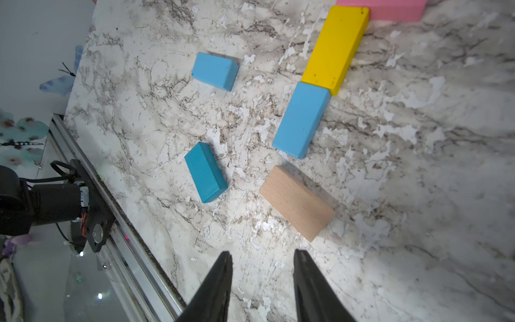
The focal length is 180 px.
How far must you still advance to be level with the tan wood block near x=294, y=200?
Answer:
Roughly 6.0 centimeters.
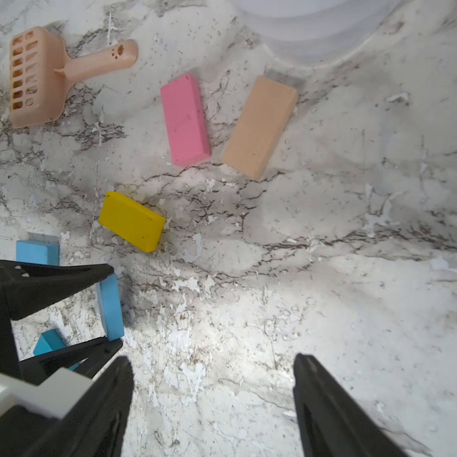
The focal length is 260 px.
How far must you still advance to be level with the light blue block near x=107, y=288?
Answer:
Roughly 10.0 centimeters.
